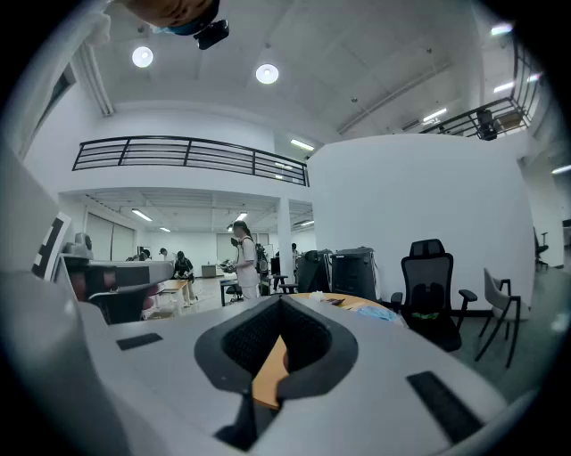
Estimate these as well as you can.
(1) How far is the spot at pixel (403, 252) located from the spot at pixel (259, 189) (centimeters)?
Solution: 275.8
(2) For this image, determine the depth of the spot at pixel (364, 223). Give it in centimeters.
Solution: 215.7
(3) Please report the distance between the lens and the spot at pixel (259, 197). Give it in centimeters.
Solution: 271.3
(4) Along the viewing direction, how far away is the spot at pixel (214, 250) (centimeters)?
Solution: 554.1
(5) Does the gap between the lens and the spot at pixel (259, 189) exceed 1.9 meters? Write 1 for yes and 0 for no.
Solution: 1
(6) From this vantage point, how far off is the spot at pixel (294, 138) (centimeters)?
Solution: 451.8
